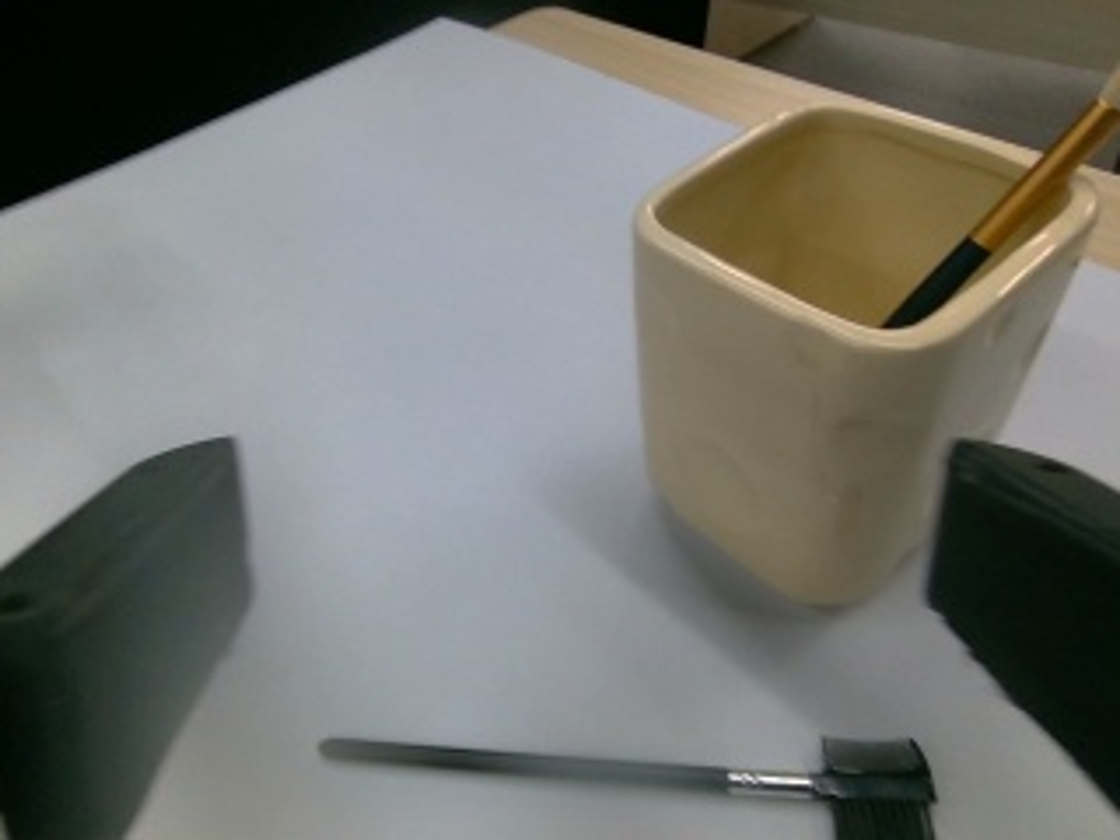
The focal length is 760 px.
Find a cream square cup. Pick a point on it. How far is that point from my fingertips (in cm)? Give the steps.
Where the fingertips would meet: pixel (580, 462), depth ~ 11.2 cm
Cream square cup: pixel (838, 341), depth ~ 14.9 cm
Ahead = object depth - fingertip depth = 14.9 - 11.2 = 3.7 cm
Right of the fingertips ~ 5.4 cm
Down from the fingertips ~ -2.2 cm
Total distance = sqrt(ahead**2 + right**2 + down**2) = sqrt(3.7**2 + 5.4**2 + (-2.2)**2) = 6.9 cm
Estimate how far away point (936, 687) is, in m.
0.206
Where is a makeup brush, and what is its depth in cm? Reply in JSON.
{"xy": [1044, 180], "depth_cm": 16.7}
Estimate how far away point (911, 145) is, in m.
0.196
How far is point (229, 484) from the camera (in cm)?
8.1
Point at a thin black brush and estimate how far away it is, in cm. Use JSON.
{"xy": [628, 768], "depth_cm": 20.3}
